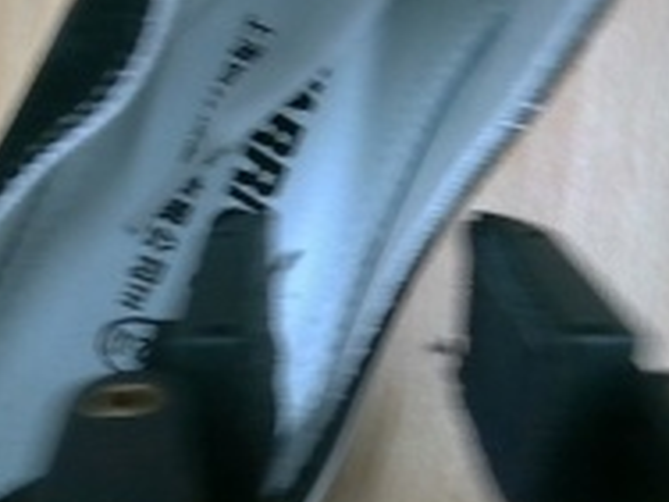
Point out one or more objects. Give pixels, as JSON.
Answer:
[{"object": "shoe", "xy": [332, 33]}]

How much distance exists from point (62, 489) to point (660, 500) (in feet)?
0.18

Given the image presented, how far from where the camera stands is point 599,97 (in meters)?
0.16

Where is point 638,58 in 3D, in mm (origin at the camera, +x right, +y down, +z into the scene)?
(64, -40, 165)

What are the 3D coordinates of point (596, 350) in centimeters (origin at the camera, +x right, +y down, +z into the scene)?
(2.7, 1.0, 7.9)

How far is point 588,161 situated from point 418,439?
0.07 m

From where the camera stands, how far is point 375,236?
11.0cm

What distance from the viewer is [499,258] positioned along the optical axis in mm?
97

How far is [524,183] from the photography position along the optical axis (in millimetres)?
159

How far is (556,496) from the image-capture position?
83 millimetres

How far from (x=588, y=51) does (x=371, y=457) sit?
3.75 inches

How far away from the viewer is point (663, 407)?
7.5 centimetres

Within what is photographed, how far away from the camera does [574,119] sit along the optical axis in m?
0.16

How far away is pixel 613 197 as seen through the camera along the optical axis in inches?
6.28
